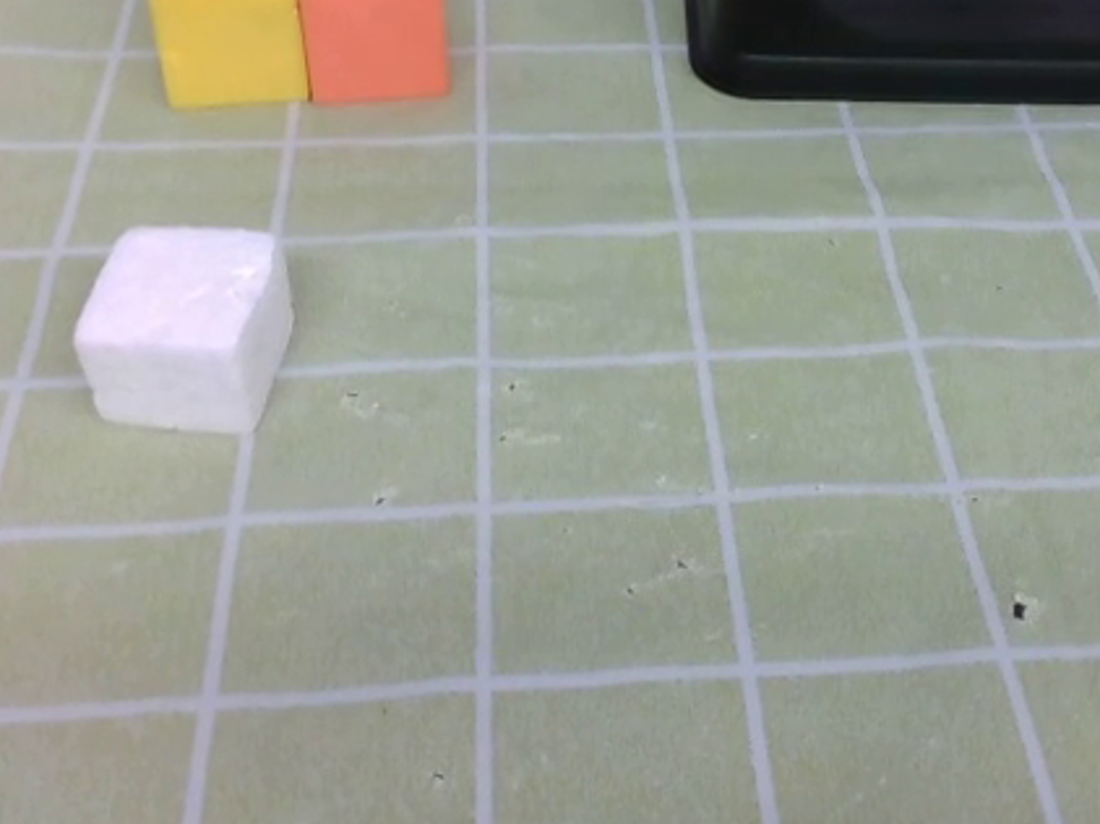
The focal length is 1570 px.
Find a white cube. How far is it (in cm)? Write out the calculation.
Location: (183, 329)
Edge pixels: (79, 323), (290, 334)
Size in pixels = sqrt((290 - 79)**2 + (334 - 323)**2) = 211 px
True size ~ 4.4 cm
Distance from the camera = focal length * true size / size in pixels = 1570 * 4.4 / 211 = 32.7 cm
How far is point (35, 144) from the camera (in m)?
0.41
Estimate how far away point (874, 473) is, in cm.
33.4
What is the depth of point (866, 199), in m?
0.40
